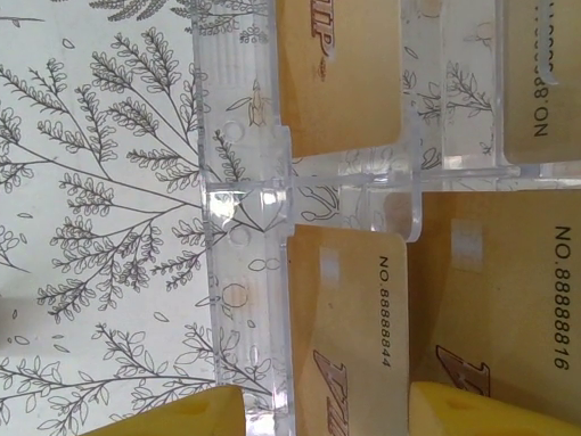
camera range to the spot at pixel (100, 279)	16 cm
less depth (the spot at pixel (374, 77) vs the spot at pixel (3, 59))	The spot at pixel (374, 77)
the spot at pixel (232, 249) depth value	16 cm
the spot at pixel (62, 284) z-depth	16 cm
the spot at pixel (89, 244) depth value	16 cm
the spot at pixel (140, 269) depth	16 cm
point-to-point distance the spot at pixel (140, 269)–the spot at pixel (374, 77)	11 cm
